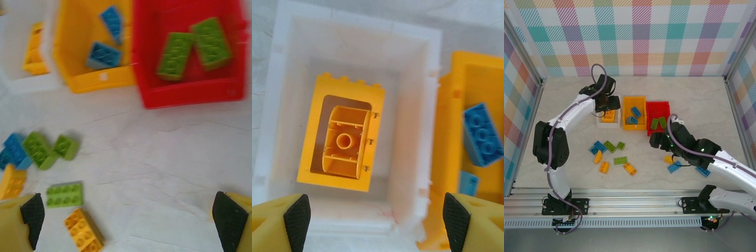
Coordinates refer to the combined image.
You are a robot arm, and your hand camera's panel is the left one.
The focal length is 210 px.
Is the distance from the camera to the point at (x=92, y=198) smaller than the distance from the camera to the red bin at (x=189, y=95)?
No.
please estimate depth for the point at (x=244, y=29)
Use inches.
7.7 in.
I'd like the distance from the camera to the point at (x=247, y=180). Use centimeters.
23.4 cm.
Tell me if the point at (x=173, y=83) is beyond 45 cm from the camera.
No.
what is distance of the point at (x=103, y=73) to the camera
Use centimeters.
29.2 cm.
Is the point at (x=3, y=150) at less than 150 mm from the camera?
No.
